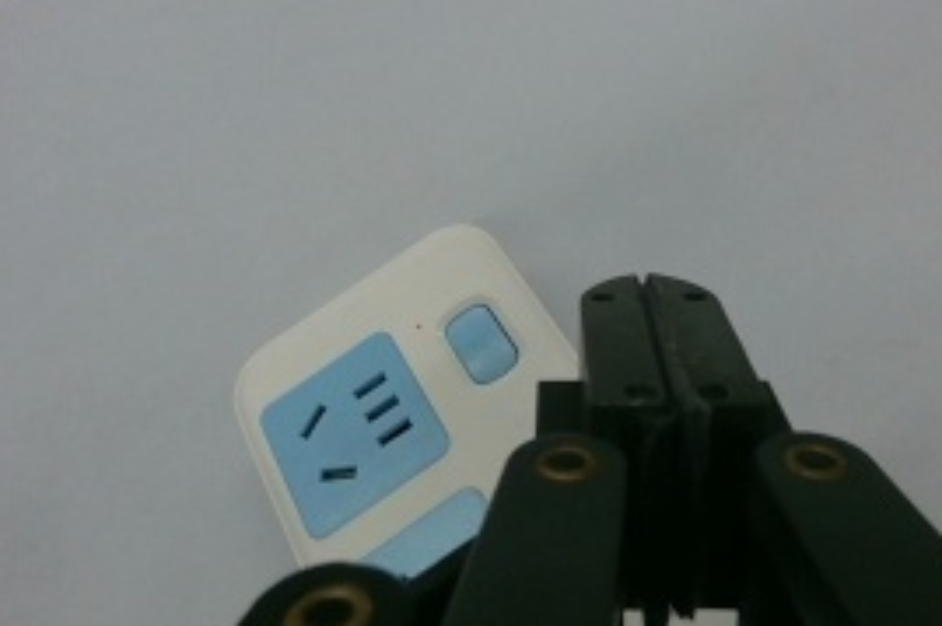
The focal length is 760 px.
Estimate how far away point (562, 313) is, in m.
0.196
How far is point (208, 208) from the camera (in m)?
0.235
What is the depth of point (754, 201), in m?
0.199
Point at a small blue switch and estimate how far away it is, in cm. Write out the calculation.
Position in the image: (481, 340)
Edge pixels: (458, 360), (504, 329)
Span in the image = sqrt((504 - 458)**2 + (360 - 329)**2) = 55 px
True span ~ 1.2 cm
Distance from the camera = focal length * true span / span in the image = 760 * 1.2 / 55 = 16.6 cm
